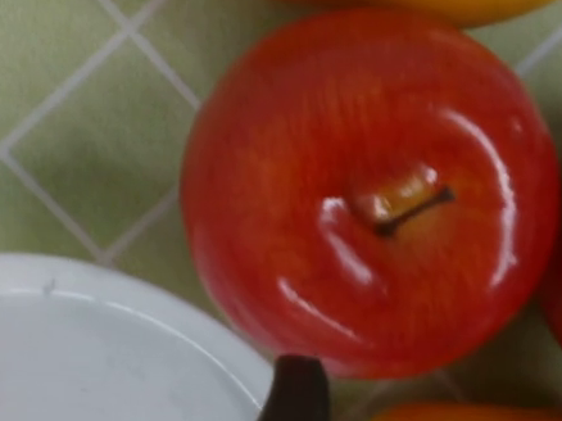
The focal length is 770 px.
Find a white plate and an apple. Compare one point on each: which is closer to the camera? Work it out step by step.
White plate: pixel (40, 403), depth ≈ 21.7 cm
Apple: pixel (371, 166), depth ≈ 15.8 cm
Depths: 15.8 < 21.7
Closer to the camera: apple
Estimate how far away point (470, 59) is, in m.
0.163
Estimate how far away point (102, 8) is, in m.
0.208
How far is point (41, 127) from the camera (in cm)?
21.1
